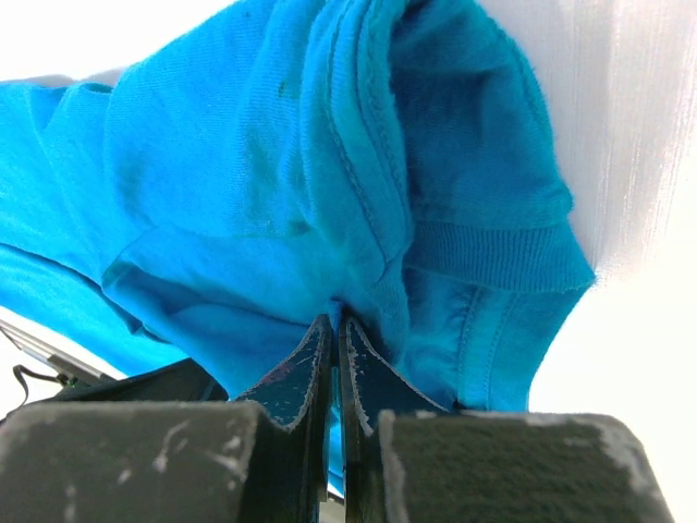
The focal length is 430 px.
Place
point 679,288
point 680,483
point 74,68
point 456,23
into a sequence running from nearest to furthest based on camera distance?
point 456,23 → point 679,288 → point 680,483 → point 74,68

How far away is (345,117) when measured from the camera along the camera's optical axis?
0.072 metres

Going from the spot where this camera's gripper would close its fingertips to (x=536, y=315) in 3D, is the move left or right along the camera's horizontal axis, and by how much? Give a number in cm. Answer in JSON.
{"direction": "right", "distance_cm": 5.2}

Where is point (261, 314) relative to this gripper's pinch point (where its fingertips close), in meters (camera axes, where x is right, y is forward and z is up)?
(-0.031, 0.024, 0.000)

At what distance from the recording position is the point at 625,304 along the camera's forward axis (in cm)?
9.8

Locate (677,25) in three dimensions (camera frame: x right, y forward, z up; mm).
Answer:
(50, 65, 37)

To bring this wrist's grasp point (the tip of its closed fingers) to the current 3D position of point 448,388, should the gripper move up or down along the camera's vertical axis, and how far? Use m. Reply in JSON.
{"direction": "down", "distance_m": 0.021}

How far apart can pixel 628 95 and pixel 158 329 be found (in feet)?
0.636

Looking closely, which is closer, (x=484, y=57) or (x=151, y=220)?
(x=484, y=57)

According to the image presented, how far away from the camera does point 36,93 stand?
154 millimetres

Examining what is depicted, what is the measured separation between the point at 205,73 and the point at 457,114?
5.8 cm

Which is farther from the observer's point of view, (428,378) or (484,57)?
(428,378)

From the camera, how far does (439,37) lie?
0.071m

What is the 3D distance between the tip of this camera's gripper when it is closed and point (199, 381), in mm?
92

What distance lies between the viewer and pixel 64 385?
1.897 ft

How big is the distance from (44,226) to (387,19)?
26.3 centimetres

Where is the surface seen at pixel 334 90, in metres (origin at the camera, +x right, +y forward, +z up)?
(-0.002, 0.071, 0.029)

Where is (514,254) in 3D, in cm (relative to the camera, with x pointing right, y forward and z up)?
(3.4, 8.6, 0.2)

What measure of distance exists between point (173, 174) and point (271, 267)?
4.2cm

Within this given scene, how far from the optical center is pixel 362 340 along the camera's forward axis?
0.114 metres

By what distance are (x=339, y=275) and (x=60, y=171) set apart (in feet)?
0.399

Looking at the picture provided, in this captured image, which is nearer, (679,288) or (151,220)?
(679,288)

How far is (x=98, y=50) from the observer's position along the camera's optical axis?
0.137 meters

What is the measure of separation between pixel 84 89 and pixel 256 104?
81 mm

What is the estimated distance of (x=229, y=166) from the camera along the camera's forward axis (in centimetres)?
10.5

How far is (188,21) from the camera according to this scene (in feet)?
0.363

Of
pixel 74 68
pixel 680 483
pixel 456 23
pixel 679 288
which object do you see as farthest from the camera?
pixel 74 68
